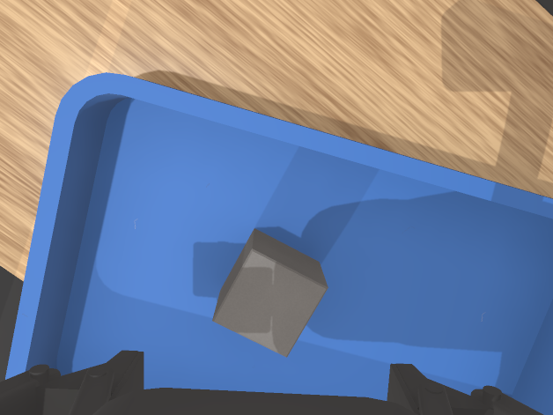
The distance separating the tray at (193,211) and the cube at (270,293) is roughly 6.0cm.
Seen from the camera, the tray at (193,211) lies further off than the cube at (270,293) by about 3.0cm.
From where the picture was taken, point (470,104) is about 22.7cm away.
Going straight from point (77,1) to point (149,10) covers 3.3cm.
Along the camera's viewing axis, point (325,47) is 22.0cm out.
The distance from the camera to point (149,10) is 21.6cm.
The camera is separated from point (77,1) by 21.4cm.
In this image, the depth of point (304,301) is roughly 20.2cm.
